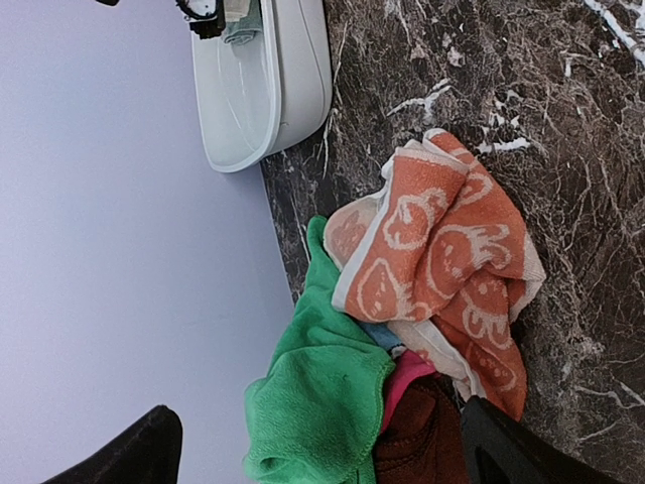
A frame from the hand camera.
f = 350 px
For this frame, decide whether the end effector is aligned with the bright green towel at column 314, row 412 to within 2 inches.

no

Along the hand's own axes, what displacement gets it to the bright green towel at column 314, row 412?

0.1 inches left / 4.3 inches down / 3.6 inches forward

